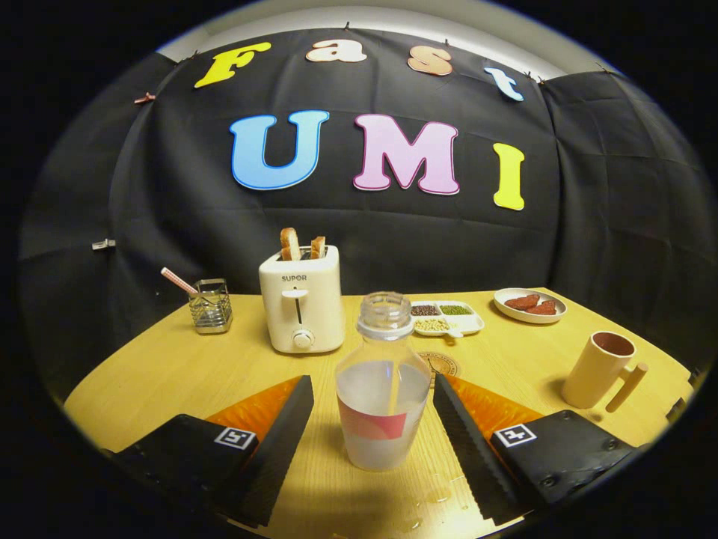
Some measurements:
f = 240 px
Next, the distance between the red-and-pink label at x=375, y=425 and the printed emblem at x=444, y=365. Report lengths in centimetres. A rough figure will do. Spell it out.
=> Twenty-three centimetres.
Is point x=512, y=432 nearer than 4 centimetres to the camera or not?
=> Nope.
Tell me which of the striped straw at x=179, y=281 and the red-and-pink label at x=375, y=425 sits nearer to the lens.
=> The red-and-pink label.
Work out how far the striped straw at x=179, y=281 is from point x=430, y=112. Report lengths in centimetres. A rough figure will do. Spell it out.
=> Eighty-nine centimetres.
